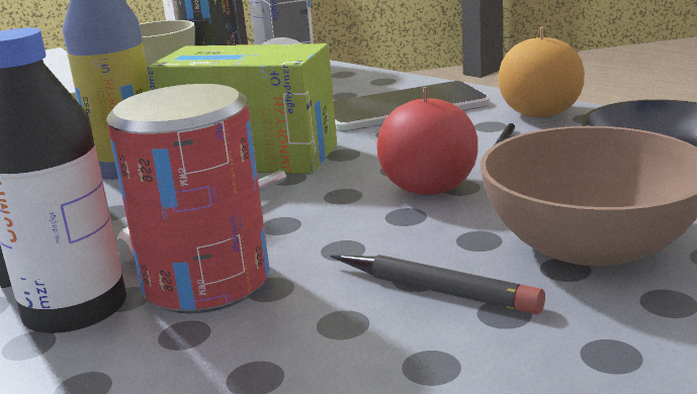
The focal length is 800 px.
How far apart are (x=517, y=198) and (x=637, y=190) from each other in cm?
11.4

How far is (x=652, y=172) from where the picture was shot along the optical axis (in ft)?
1.60

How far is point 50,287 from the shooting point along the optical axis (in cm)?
41.5

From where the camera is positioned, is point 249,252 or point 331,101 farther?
point 331,101

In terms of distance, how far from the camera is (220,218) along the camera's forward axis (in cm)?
41.3

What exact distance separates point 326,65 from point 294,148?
7.5cm

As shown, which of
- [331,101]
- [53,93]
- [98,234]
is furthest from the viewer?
[331,101]

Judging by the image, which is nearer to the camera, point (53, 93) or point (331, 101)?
point (53, 93)

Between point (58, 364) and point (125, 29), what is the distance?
11.27 inches

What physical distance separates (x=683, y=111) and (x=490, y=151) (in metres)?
0.22

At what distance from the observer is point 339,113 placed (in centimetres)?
71.3

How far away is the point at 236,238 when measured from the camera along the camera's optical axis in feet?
1.39

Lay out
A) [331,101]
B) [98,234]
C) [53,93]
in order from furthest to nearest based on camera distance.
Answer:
[331,101] > [98,234] > [53,93]

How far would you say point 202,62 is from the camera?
60.5cm

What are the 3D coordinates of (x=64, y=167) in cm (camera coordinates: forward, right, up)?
(39.7, -14.2, 1.5)

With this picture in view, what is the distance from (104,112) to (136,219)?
217 mm

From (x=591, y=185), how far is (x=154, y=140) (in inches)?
10.79

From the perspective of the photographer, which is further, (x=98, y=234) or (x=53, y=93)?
(x=98, y=234)

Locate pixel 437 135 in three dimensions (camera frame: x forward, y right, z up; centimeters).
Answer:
(51.8, 5.7, 4.0)

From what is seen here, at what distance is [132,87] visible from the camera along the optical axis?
0.61 meters

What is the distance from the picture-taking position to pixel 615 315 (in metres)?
0.40

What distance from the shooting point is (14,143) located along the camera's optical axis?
383 mm

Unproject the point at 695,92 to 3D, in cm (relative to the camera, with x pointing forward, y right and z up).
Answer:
(265.9, 114.2, 34.5)
